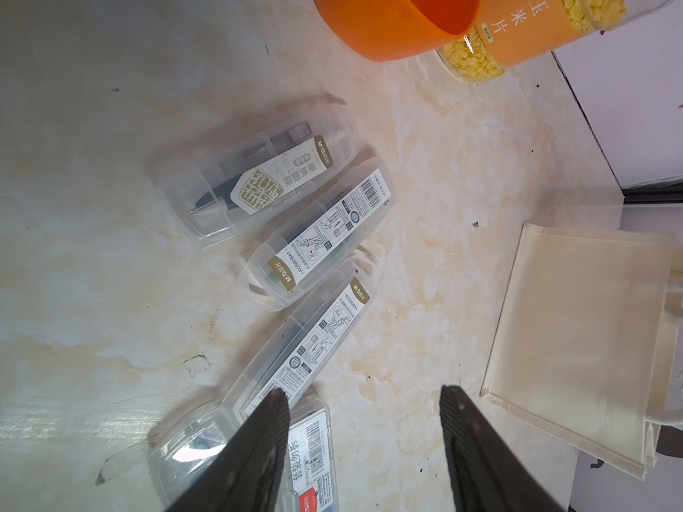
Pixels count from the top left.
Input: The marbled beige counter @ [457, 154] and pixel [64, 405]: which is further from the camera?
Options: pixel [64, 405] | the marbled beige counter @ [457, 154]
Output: the marbled beige counter @ [457, 154]
